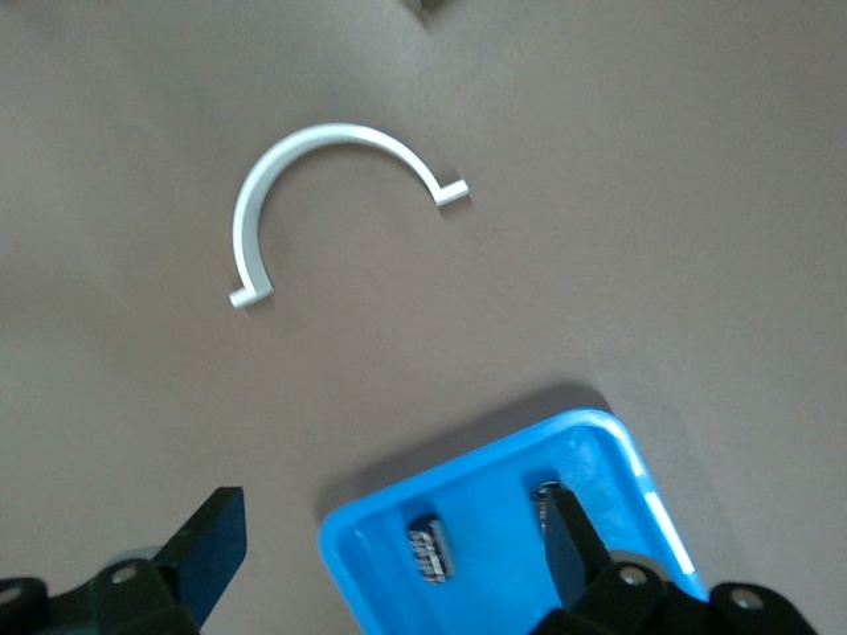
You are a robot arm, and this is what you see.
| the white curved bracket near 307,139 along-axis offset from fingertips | 22 centimetres. |
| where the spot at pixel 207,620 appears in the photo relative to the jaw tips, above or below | Below. |
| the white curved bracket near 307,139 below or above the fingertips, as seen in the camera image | Above. |
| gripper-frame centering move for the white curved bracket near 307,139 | Left: 8 centimetres, up: 18 centimetres. |
